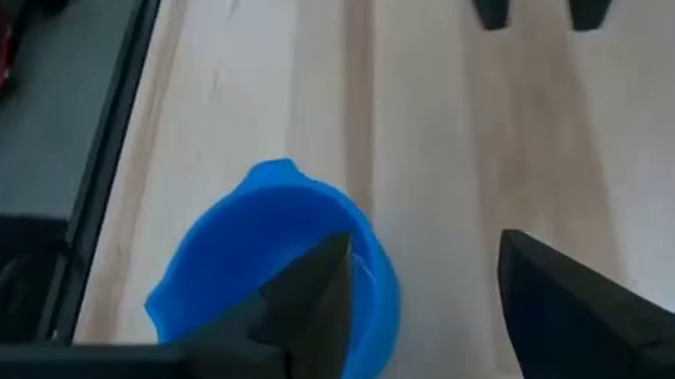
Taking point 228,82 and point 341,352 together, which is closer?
point 341,352

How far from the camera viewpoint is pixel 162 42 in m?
0.292

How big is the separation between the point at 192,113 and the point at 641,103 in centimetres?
21.1

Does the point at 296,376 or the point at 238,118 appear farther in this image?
the point at 238,118

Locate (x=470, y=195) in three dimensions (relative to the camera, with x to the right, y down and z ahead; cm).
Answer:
(5.3, 0.2, 18.5)

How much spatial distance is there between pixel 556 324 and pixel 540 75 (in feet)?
0.483

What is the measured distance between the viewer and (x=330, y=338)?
8.3cm

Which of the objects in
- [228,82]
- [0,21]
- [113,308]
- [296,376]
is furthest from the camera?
[0,21]

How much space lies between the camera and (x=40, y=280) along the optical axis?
0.786 ft

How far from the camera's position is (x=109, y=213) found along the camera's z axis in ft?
0.823

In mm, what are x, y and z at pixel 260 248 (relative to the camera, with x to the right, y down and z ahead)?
(-28, 22, 184)

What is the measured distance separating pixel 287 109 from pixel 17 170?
1.728 metres

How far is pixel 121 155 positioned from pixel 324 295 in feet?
0.727

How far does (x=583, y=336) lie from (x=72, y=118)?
1.839m

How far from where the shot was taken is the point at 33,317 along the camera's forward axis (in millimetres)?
231

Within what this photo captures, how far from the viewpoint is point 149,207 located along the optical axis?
0.243 meters

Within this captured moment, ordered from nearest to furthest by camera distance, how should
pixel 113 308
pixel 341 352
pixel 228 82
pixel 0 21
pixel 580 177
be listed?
pixel 341 352 → pixel 580 177 → pixel 113 308 → pixel 228 82 → pixel 0 21

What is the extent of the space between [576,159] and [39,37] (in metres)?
2.202

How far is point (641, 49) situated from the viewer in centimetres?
18.2

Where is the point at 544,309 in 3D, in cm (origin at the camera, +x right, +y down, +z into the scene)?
(3.5, 2.0, 7.9)

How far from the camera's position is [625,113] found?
0.175 m

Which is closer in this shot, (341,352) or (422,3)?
(341,352)

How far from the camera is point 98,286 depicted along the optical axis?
0.769ft
